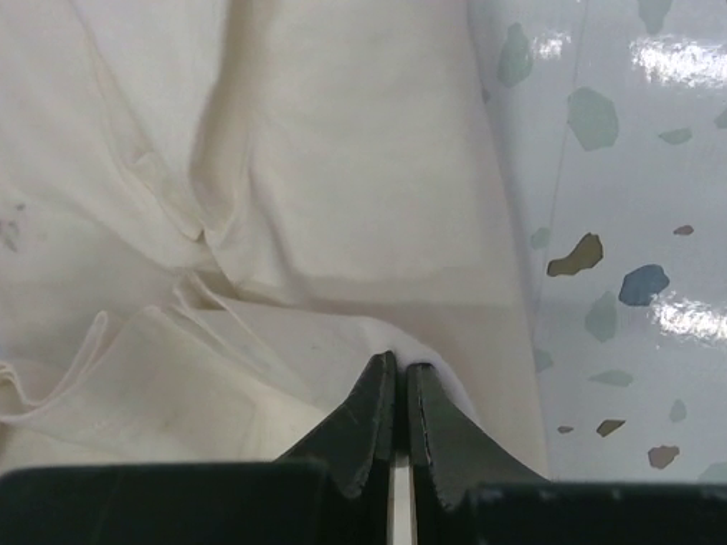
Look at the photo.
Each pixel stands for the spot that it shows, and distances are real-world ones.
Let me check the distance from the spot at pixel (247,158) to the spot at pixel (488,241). Around 8.2 centimetres.
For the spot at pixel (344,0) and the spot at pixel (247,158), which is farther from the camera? The spot at pixel (247,158).
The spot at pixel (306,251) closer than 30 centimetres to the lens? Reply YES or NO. YES.
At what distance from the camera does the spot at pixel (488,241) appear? Around 17.5 centimetres.
